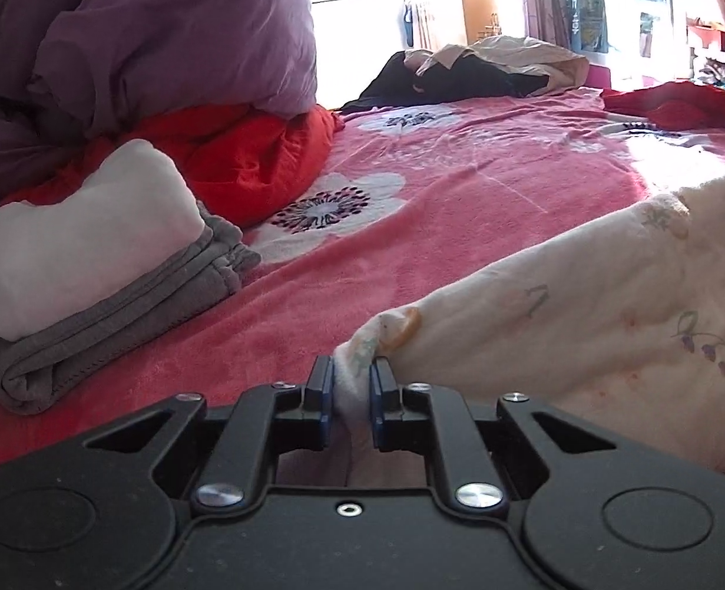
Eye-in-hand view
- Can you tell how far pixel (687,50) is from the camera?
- 1234 millimetres.
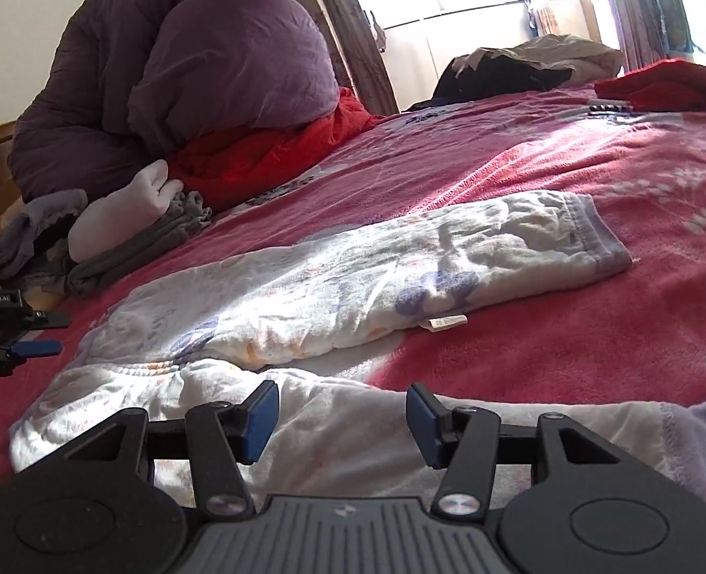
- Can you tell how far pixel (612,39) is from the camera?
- 1469 millimetres.
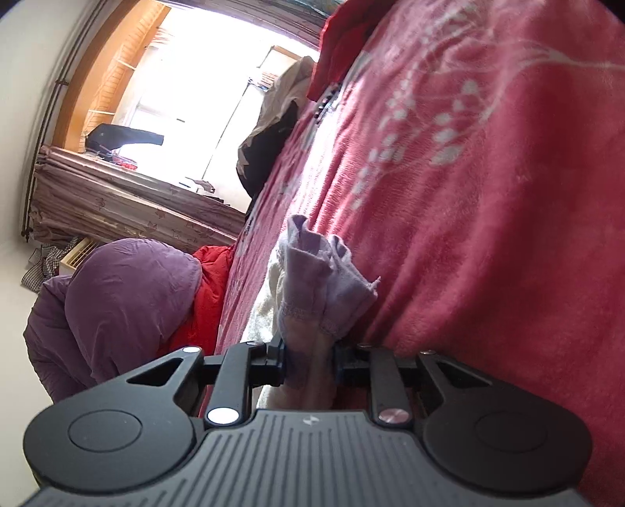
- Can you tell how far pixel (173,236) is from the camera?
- 2035 millimetres.
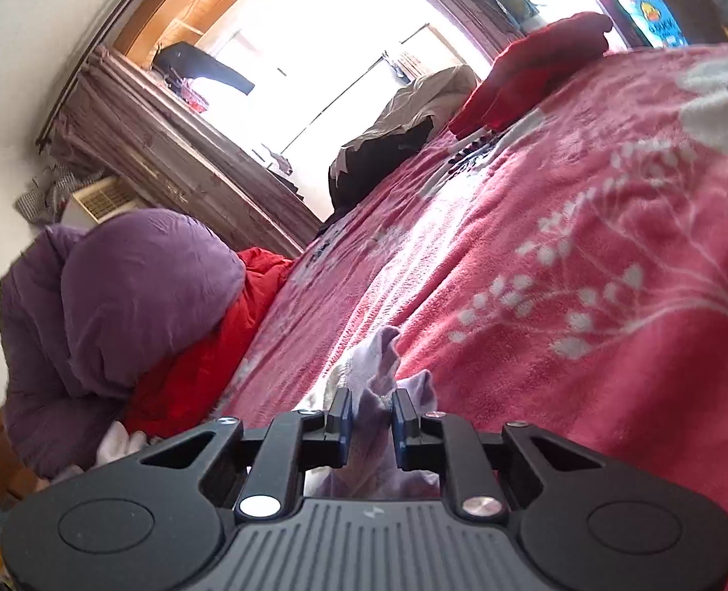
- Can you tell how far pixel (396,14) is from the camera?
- 2658 millimetres.
